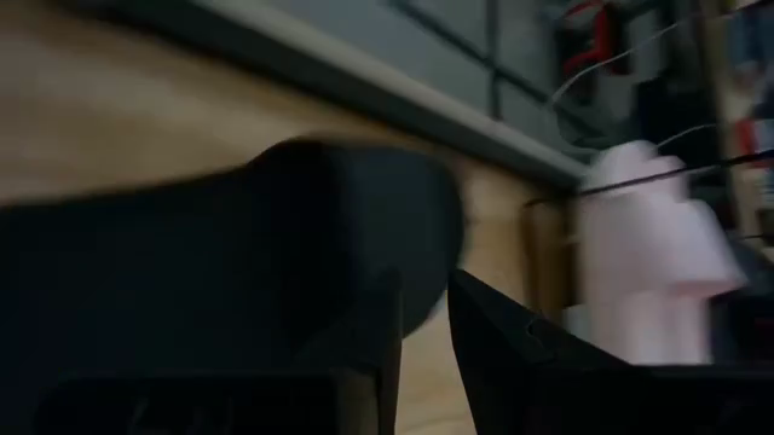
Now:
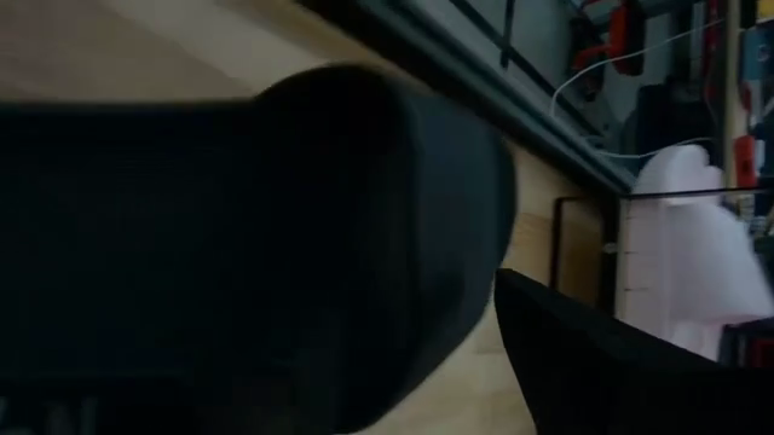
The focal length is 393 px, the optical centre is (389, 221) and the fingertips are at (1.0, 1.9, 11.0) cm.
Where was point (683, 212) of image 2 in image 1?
[626, 201]
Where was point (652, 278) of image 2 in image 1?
[608, 261]
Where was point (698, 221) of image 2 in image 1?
[639, 207]
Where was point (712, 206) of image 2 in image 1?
[652, 192]
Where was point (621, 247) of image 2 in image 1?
[578, 237]
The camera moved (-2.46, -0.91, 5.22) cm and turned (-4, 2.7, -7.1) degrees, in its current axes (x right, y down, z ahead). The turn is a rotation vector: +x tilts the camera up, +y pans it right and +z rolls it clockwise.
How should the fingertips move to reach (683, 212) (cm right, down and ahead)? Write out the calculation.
In image 1: (626, 201)
Lens distortion: small
Without the rotation = (626, 201) rotated by (4, -2.7, 7.1) degrees = (605, 202)
Shift in x = 605 - 683 = -78 px
Pixels from centre = 605 - 389 = 216 px
Depth = (focal length × move right - pixels from centre × move ahead) / shift = (393 × (-2.46) - 216 × 5.22) / (-78) = (-966.78 - 1127.52) / (-78) = -2094.3 / (-78) = 26.9 cm
Right of the camera ≈ 20.4 cm
Down from the camera ≈ -0.6 cm
Offset = (right, down, depth) - fingertips = (20.4, -0.6, 26.9) - (1.0, 1.9, 11.0) = (19.4, -2.5, 15.9) cm
Between the fingers? no
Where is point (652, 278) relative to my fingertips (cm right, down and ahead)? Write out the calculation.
In image 1: (608, 261)
Lens distortion: small
Without the rotation = (608, 261) rotated by (4, -2.7, 7.1) degrees = (578, 258)
Shift in x = 578 - 652 = -74 px
Pixels from centre = 578 - 389 = 189 px
Depth = (focal length × move right - pixels from centre × move ahead) / shift = (393 × (-2.46) - 189 × 5.22) / (-74) = (-966.78 - 986.58) / (-74) = -1953.36 / (-74) = 26.4 cm
Right of the camera ≈ 17.9 cm
Down from the camera ≈ 3.9 cm
Offset = (right, down, depth) - fingertips = (17.9, 3.9, 26.4) - (1.0, 1.9, 11.0) = (16.9, 2.0, 15.4) cm
Between the fingers? no
